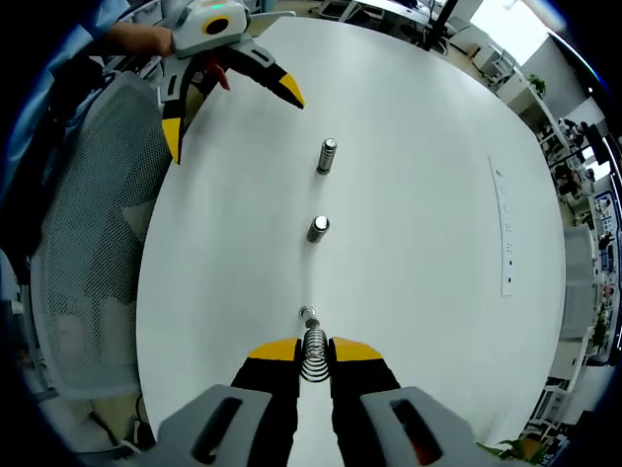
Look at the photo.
Seen from the camera, the spring at (313, 360) lies at a depth of 9.5 cm.
Measured point to point, the spring at (313, 360) and the surface at (415, 137) are 33.9 cm apart.
When the surface at (309, 124) and the surface at (315, 303) are compared by camera distance, the farther is the surface at (309, 124).
Relative to the camera, the surface at (415, 137) sits at a depth of 28.4 cm.
In the real scene, the surface at (315, 303) and the surface at (290, 350) are separated by 13.2 cm, point to point.
